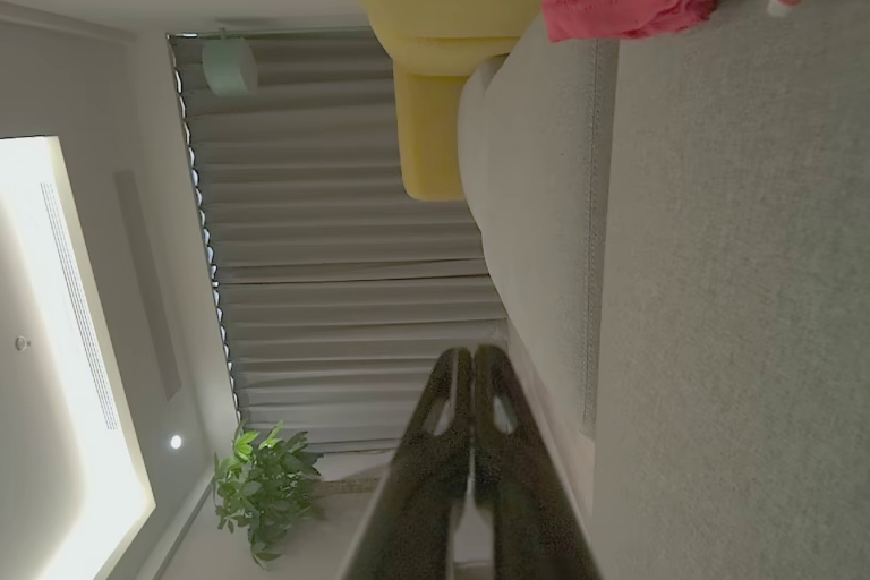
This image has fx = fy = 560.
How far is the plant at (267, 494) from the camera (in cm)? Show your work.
Real size ≈ 55.6 cm
Endpoints: (217, 499), (312, 491)
Apparent size = √((312 − 217)² + (499 − 491)²) = 95 px
Distance from the camera = focal length × real size / apparent size = 560 × 55.6 / 95 = 327.7 cm
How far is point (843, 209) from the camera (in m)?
0.15
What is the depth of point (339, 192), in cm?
361.7
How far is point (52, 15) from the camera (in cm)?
245.7
